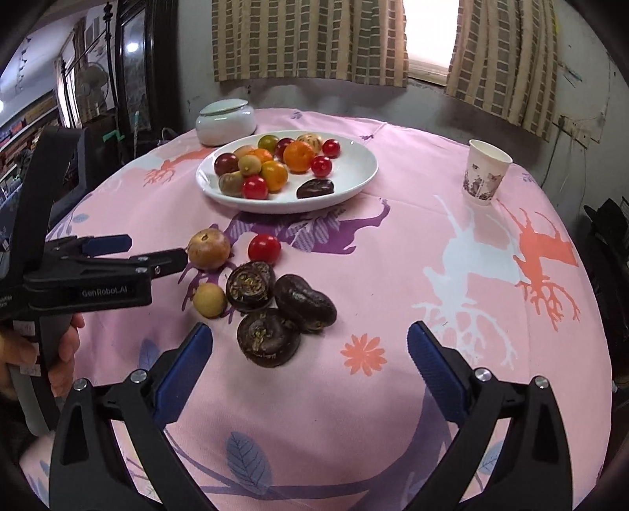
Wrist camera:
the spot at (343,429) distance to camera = 4.8 inches
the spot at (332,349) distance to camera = 6.5 inches
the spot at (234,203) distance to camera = 9.3 inches
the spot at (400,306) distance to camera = 7.3 inches
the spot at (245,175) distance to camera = 10.4 inches
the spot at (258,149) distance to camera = 12.0 inches
